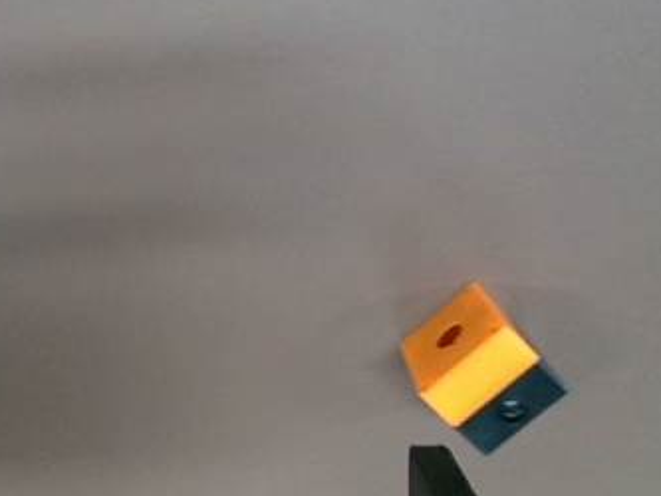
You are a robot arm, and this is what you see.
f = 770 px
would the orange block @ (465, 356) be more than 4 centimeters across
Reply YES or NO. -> YES.
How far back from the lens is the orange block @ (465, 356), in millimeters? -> 492
